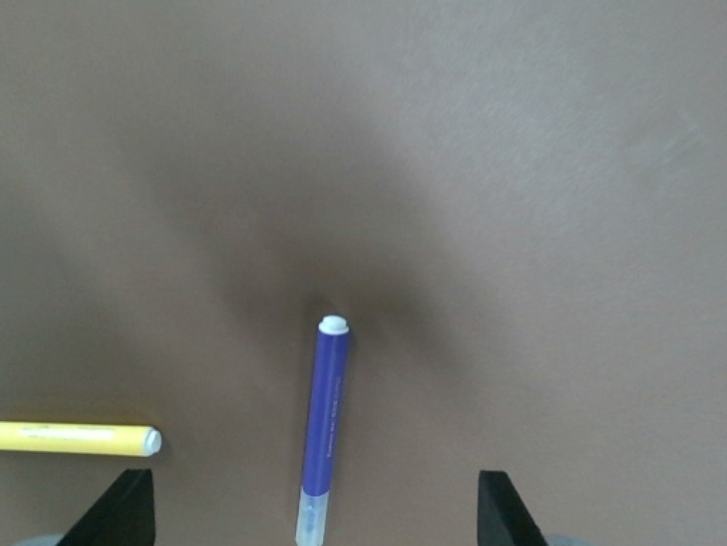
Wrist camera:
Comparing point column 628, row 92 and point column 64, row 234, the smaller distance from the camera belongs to point column 628, row 92.
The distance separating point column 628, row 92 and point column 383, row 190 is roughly 4.5 inches.
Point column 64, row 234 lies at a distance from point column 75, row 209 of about 0.6 inches.
